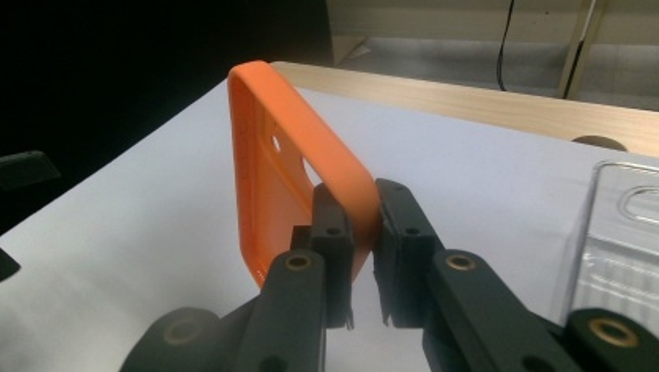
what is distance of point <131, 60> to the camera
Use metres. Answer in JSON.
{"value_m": 0.761}
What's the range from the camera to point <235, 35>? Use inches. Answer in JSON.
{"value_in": 39.7}
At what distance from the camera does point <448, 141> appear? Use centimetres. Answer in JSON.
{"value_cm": 37.1}
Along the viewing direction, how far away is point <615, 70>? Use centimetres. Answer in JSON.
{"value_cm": 133.4}
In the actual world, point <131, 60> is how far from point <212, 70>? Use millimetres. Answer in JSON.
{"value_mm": 236}
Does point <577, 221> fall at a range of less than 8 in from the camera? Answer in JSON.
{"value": false}
